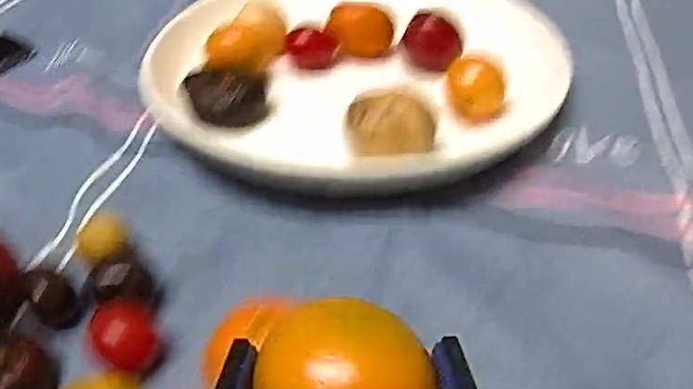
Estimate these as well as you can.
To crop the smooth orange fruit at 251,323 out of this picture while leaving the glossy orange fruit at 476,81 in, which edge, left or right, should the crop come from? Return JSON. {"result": "left"}
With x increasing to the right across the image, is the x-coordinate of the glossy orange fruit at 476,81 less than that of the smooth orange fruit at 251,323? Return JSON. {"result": "no"}
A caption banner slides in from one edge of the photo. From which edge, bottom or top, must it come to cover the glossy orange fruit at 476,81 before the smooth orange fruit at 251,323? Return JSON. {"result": "top"}
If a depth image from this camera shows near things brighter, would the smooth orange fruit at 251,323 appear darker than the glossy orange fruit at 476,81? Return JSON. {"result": "no"}
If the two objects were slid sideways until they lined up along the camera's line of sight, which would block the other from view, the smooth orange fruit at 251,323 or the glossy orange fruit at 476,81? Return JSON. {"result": "the smooth orange fruit"}
